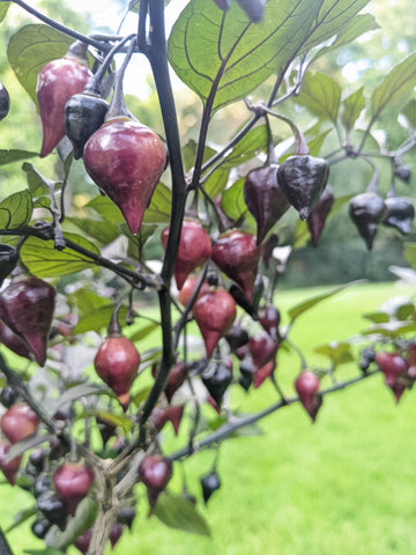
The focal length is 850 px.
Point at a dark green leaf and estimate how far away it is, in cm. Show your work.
Position in the image: (35, 52)
Opposite edges: (19, 80), (51, 27)
Apparent span = √((51 − 19)² + (80 − 27)²) = 62 px
Actual span ≈ 1.9 cm
Depth = focal length × actual span ÷ apparent span = 850 × 1.9 ÷ 62 = 26.0 cm
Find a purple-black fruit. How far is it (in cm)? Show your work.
Position in the image: (60, 91)
Opposite edges: (41, 156), (76, 42)
Apparent span = √((76 − 41)² + (156 − 42)²) = 119 px
Actual span ≈ 3.2 cm
Depth = focal length × actual span ÷ apparent span = 850 × 3.2 ÷ 119 = 22.9 cm
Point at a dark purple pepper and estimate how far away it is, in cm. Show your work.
Position in the image: (265, 199)
Opposite edges: (259, 244), (262, 168)
Apparent span = √((262 − 259)² + (244 − 168)²) = 76 px
Actual span ≈ 2.2 cm
Depth = focal length × actual span ÷ apparent span = 850 × 2.2 ÷ 76 = 24.6 cm
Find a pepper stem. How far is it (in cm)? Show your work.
Position in the image: (118, 90)
Opposite edges: (114, 118), (133, 39)
Apparent span = √((133 − 114)² + (118 − 39)²) = 81 px
Actual span ≈ 2.0 cm
Depth = focal length × actual span ÷ apparent span = 850 × 2.0 ÷ 81 = 21.0 cm
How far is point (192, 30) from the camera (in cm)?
21.2
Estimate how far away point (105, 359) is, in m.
0.279
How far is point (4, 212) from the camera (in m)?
0.225
